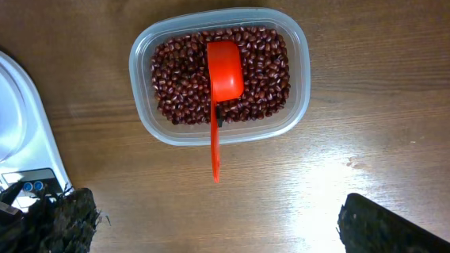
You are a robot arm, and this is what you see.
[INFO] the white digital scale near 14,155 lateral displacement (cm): left by 25
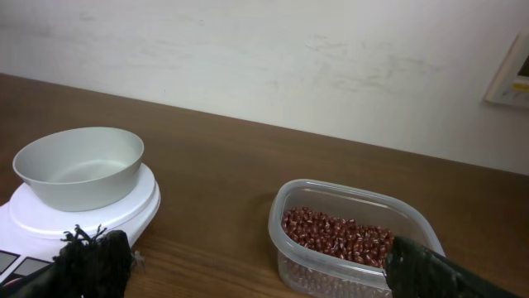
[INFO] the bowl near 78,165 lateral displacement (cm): left by 23
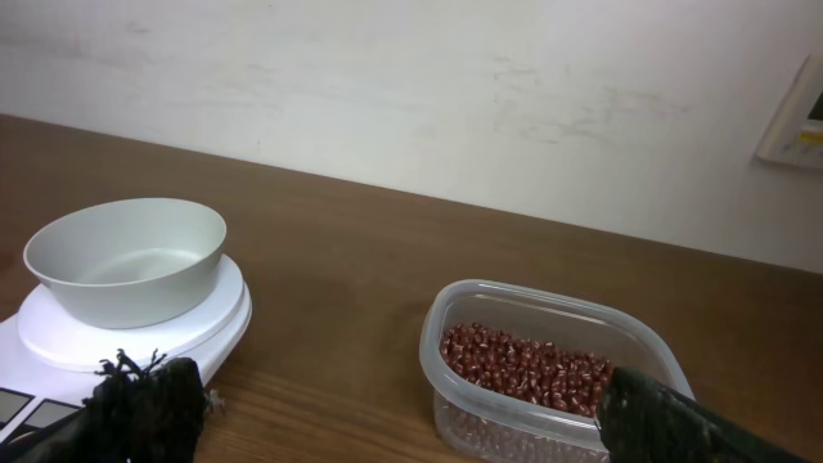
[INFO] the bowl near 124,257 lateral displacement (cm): left by 23
